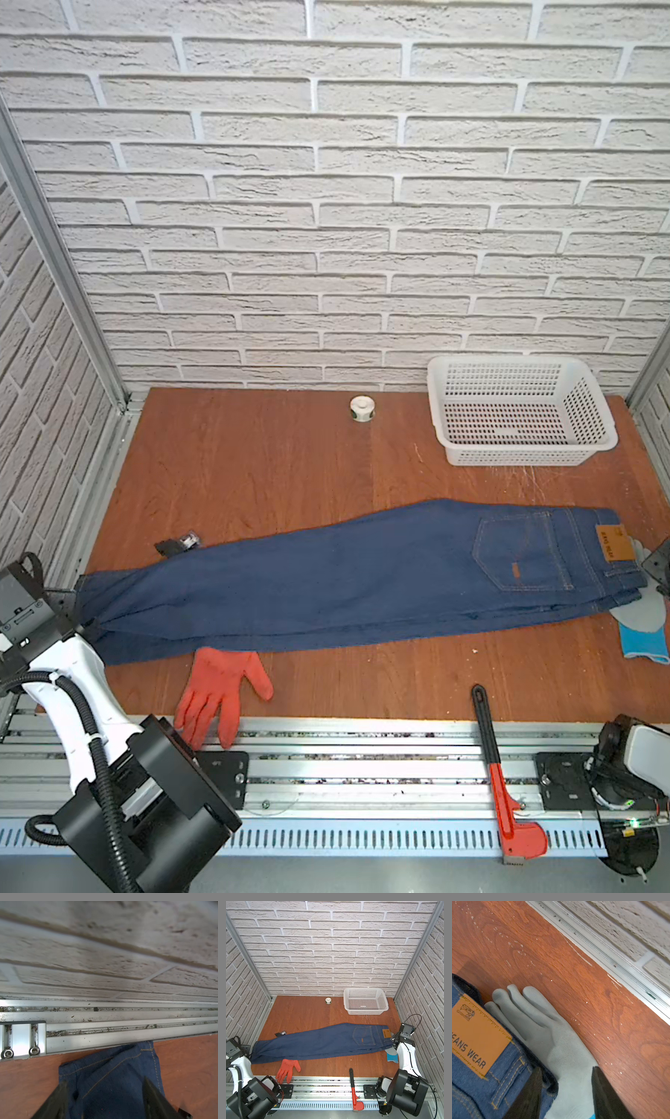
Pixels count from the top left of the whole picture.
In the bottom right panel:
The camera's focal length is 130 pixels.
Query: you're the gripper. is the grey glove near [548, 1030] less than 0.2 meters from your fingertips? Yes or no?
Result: Yes.
